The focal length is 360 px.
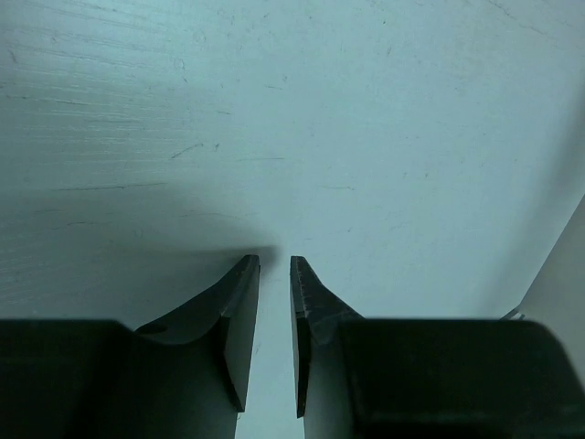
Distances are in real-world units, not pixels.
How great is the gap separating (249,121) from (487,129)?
0.191m

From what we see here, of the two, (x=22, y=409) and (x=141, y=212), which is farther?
(x=141, y=212)

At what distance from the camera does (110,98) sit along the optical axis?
9.1 centimetres

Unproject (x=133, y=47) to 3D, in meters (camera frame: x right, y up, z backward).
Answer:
(-0.038, 0.044, -0.089)

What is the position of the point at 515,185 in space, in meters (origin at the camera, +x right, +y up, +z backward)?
(0.213, 0.035, -0.330)

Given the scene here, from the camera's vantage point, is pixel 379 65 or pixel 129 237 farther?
pixel 379 65

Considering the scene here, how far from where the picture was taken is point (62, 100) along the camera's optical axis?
8.5cm

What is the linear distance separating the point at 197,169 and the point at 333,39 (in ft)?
0.217

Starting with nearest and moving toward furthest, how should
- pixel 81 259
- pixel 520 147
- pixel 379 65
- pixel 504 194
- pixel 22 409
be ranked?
pixel 22 409
pixel 81 259
pixel 379 65
pixel 520 147
pixel 504 194

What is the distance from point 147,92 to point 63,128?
0.075ft

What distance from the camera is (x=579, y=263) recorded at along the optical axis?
62.0 centimetres

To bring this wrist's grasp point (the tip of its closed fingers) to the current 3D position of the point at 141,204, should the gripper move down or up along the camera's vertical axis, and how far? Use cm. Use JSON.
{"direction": "up", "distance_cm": 2.2}

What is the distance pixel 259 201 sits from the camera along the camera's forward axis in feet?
0.458

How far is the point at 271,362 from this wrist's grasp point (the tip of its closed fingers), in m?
0.081

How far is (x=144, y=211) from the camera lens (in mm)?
111

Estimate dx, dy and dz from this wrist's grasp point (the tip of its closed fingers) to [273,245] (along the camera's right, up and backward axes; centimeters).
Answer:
(0.0, 0.7, -0.8)

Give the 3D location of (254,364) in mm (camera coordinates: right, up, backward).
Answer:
(-17, -76, -192)

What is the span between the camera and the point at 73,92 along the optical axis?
0.085 metres

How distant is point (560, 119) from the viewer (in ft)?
1.057

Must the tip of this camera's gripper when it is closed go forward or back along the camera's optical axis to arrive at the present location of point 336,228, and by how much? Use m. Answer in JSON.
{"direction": "forward", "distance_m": 0.032}

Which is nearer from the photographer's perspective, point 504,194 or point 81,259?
point 81,259

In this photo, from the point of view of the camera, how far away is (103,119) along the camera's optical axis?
92mm

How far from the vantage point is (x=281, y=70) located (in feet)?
0.389

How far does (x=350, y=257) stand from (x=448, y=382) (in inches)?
6.85

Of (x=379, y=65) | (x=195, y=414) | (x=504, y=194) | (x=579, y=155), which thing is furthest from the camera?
(x=579, y=155)

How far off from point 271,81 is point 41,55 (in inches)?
2.53

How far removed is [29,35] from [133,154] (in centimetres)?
3.5
